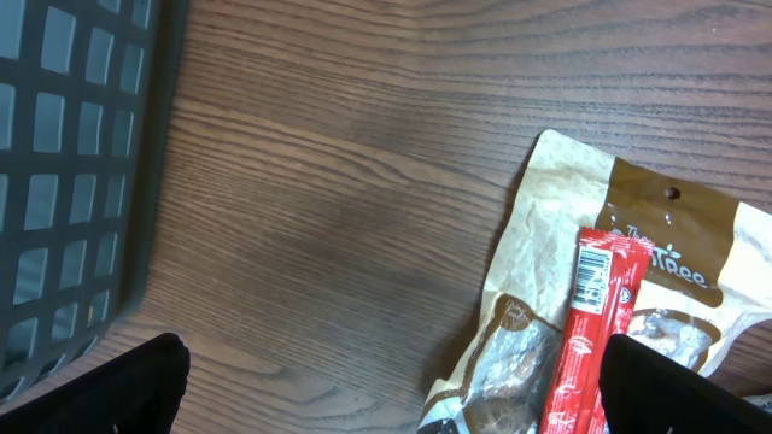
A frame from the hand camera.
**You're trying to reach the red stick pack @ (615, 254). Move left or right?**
right

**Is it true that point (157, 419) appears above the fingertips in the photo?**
no

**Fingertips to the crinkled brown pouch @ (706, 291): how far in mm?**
201 millimeters

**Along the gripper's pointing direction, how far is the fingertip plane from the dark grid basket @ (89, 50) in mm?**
131 millimeters

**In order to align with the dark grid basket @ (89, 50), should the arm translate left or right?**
left

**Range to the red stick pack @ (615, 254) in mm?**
199 millimeters

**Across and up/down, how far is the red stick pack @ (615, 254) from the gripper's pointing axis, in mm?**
right 117 millimeters, then down 32 millimeters

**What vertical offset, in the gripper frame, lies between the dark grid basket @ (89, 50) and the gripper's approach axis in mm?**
up 63 millimeters

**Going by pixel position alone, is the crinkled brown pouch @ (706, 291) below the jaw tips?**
no

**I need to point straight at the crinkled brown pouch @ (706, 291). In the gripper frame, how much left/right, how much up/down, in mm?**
right 168 millimeters, then down 52 millimeters

